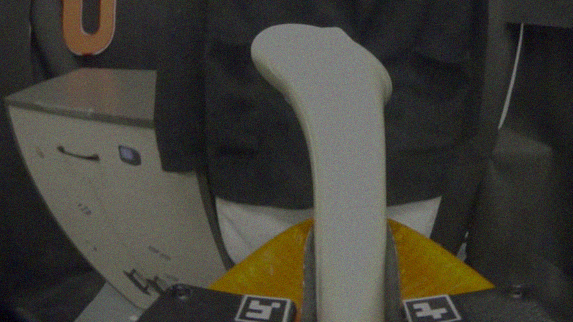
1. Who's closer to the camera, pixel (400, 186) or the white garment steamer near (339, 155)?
white garment steamer near (339, 155)
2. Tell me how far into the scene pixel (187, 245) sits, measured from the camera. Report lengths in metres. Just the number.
0.548
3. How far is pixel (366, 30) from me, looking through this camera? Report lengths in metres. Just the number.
0.310
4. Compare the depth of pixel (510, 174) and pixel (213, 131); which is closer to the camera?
pixel (213, 131)
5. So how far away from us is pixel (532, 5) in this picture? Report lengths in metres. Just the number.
0.475
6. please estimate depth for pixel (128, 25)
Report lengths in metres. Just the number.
0.721
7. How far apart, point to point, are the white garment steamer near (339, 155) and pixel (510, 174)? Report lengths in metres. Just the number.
0.982
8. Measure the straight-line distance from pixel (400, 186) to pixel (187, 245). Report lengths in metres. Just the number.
0.424
